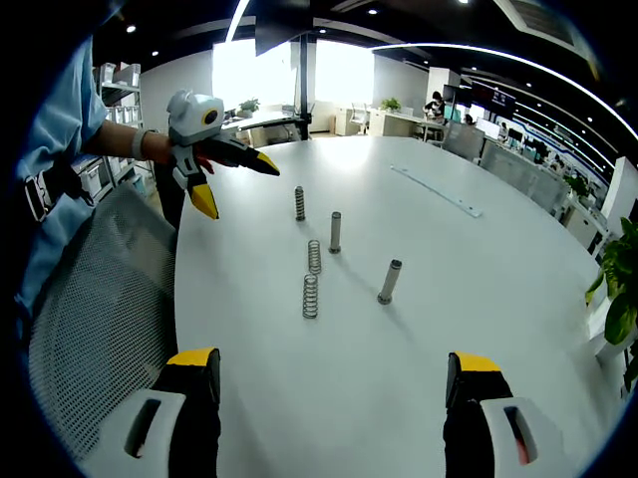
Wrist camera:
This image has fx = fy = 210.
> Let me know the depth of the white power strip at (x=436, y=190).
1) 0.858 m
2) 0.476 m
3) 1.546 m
2)
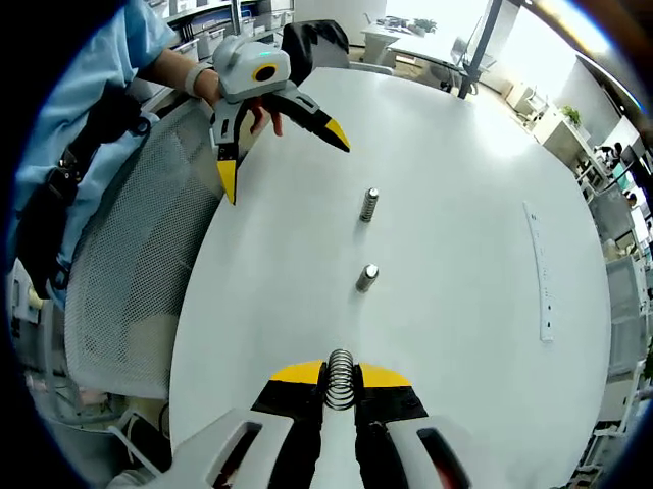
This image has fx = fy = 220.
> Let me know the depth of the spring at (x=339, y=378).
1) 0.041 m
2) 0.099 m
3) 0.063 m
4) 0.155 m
2)
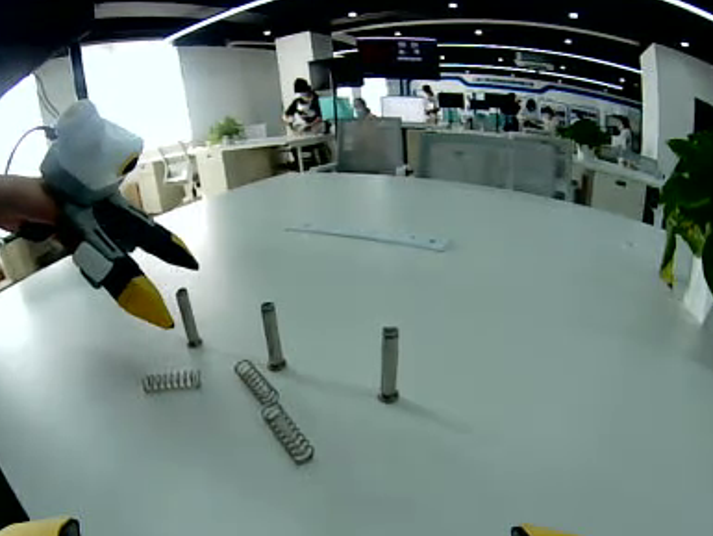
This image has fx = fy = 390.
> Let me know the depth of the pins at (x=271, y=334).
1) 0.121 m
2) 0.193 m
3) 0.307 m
3)
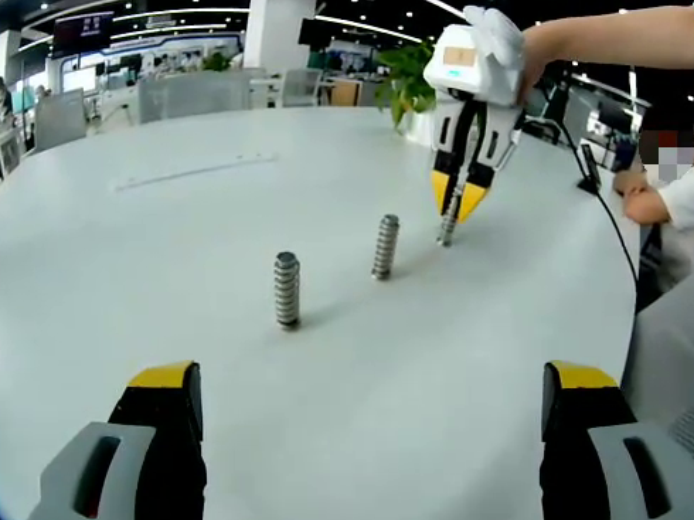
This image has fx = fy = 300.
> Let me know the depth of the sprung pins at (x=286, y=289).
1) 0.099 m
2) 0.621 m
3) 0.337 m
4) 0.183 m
4)
